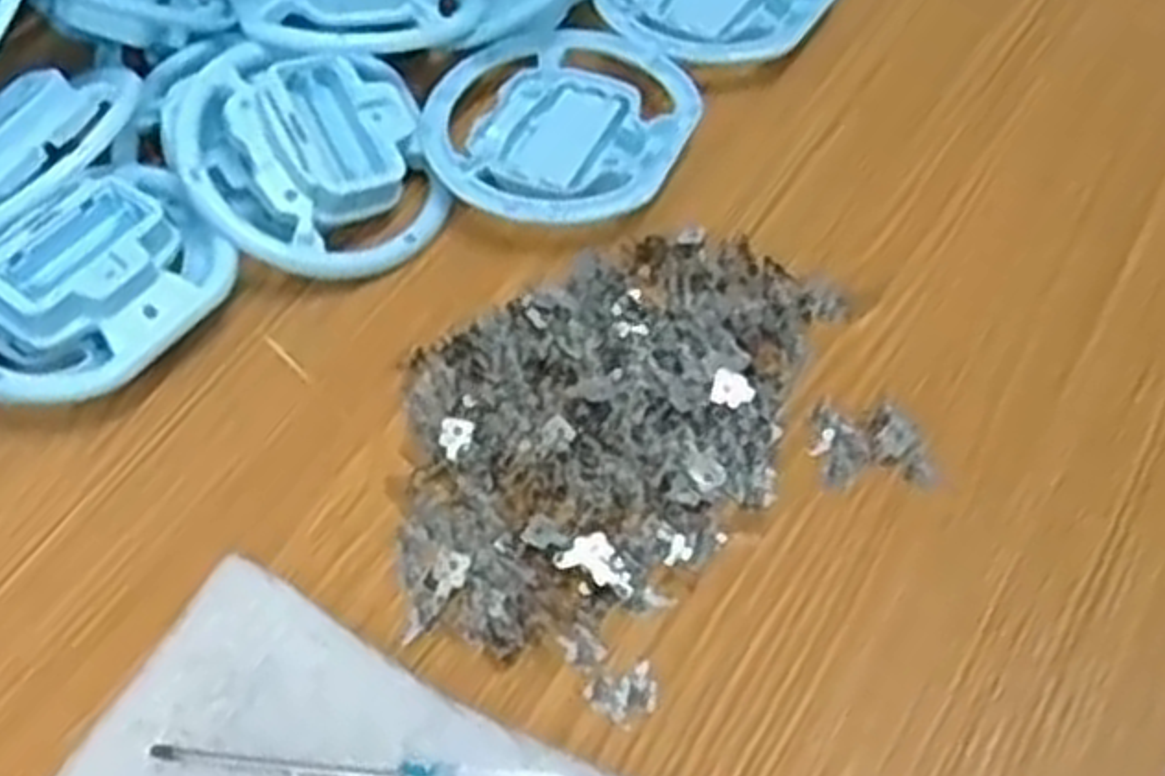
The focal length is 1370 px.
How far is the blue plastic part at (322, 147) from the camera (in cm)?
50.6
